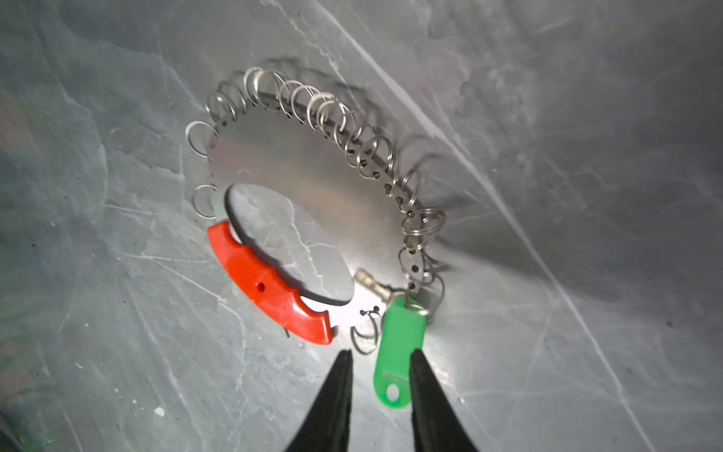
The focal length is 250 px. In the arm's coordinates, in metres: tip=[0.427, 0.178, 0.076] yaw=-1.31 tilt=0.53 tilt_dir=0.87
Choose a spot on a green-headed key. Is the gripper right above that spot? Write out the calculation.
Green-headed key: at (400, 343)
Spot straight below the gripper: (401, 314)
Gap right in the picture ≈ 0.000 m
Gap up in the picture ≈ -0.011 m
Picture right, in the arm's axes = (cos(yaw), sin(yaw)) = (cos(-1.31), sin(-1.31)) = (0.258, -0.966)
Picture up, in the arm's axes = (-sin(yaw), cos(yaw)) = (0.966, 0.258)
Move = gap right × picture right + gap up × picture up = 0.000 × (0.258, -0.966) + (-0.011) × (0.966, 0.258) = (-0.011, -0.003) m
Target = tip + move = (0.427, 0.178) + (-0.011, -0.003) = (0.416, 0.175) m
Distance to move = √((-0.011)² + (-0.003)²) = 0.011 m
Lined up (within 0.02 m)? 0.011 < 0.02, so yes
